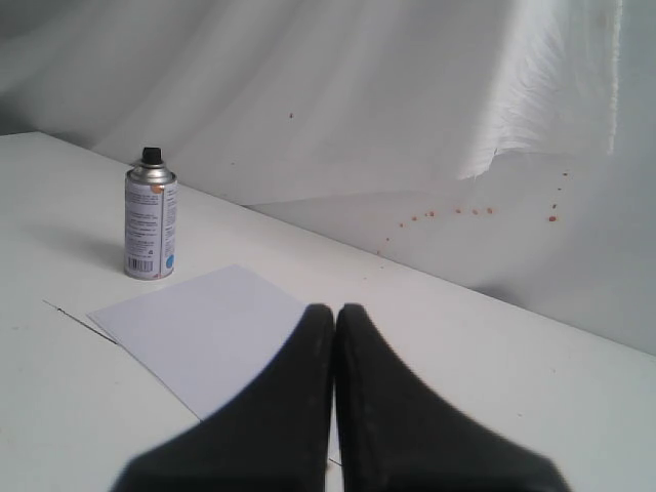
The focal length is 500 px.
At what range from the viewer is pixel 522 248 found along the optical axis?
2.283ft

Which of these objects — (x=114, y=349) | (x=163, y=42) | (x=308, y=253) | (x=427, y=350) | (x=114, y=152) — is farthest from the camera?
(x=114, y=152)

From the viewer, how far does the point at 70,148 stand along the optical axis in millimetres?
1044

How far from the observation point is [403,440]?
0.202ft

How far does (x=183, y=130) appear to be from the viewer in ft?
2.964

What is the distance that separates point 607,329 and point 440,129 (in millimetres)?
346

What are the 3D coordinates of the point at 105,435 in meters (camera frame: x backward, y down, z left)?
(-0.409, 0.169, 0.178)

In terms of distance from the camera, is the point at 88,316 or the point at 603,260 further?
the point at 603,260

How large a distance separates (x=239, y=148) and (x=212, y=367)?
0.447m

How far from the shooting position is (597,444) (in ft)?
1.607

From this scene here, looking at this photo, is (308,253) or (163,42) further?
(163,42)

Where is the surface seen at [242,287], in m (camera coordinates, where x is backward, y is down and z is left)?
(-0.651, 0.081, 0.109)

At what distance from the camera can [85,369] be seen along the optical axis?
1.554ft

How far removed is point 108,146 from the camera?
1015 millimetres

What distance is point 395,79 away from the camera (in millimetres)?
680

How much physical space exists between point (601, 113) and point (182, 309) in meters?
0.536

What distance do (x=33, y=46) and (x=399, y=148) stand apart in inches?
31.41
